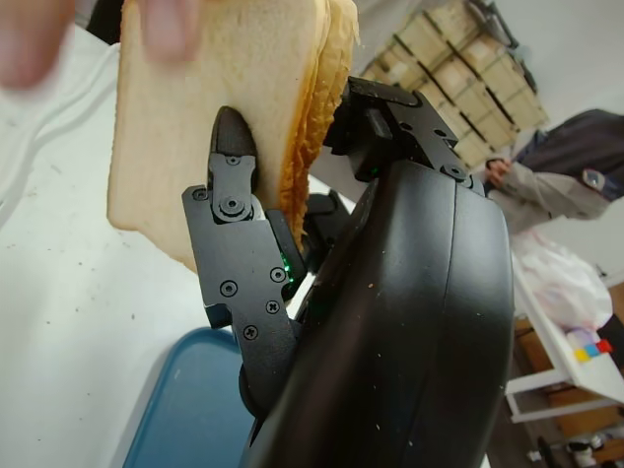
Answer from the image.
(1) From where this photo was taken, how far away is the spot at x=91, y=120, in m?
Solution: 0.27 m
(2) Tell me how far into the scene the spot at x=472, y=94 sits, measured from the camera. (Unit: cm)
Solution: 254 cm
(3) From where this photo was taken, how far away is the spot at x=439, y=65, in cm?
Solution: 247 cm
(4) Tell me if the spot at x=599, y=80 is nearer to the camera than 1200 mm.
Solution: no
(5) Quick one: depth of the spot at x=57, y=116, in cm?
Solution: 25 cm
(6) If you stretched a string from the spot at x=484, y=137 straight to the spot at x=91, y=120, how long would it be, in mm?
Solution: 3109 mm
